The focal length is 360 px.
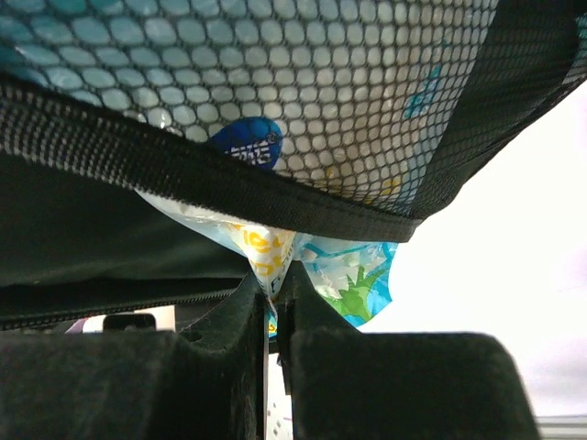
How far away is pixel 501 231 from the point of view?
1.661 feet

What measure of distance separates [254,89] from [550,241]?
0.551 metres

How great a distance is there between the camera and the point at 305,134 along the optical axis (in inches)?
3.84

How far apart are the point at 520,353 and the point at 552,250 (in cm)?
21.8

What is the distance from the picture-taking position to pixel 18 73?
2.53 inches

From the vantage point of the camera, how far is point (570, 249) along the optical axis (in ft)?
1.611

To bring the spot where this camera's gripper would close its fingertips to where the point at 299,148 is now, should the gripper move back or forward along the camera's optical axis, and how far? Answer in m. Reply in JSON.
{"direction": "back", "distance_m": 0.050}

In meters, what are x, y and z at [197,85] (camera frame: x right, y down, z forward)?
(-0.020, -0.028, 0.074)

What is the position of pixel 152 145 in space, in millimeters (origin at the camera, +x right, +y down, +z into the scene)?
(-30, -16, 76)

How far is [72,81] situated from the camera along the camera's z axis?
2.65 inches

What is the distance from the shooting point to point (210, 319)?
0.280 ft

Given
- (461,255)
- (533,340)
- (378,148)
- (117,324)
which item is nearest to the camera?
(378,148)

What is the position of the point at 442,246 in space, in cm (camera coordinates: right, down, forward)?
(22.3, 3.7, 54.5)

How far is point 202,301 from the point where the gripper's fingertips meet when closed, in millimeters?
107

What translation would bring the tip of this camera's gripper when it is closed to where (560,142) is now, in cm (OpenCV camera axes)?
(31.7, -11.1, 26.8)

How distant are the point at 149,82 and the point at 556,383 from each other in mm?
799

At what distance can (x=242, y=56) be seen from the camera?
0.075 meters

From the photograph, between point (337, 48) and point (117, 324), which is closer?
point (337, 48)

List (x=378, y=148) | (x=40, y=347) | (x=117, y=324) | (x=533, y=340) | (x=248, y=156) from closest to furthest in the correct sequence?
1. (x=40, y=347)
2. (x=248, y=156)
3. (x=378, y=148)
4. (x=117, y=324)
5. (x=533, y=340)

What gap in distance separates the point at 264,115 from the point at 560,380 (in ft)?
2.521

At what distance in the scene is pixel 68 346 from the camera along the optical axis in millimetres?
33

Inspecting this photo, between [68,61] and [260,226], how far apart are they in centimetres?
5.8

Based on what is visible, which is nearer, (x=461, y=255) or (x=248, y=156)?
(x=248, y=156)

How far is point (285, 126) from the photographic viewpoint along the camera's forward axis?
0.093m

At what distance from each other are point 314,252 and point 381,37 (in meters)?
0.086

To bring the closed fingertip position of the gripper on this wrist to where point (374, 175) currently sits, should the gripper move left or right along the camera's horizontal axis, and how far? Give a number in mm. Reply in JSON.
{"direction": "right", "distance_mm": 34}
